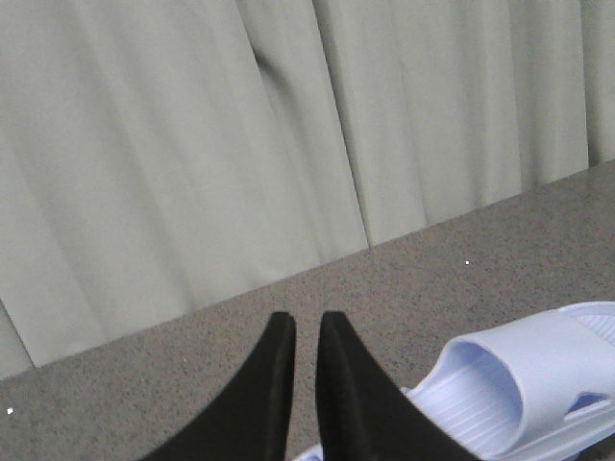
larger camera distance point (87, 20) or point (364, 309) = point (364, 309)
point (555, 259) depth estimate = 563 mm
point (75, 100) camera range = 474 mm
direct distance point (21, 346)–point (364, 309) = 385 mm
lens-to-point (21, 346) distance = 532 mm
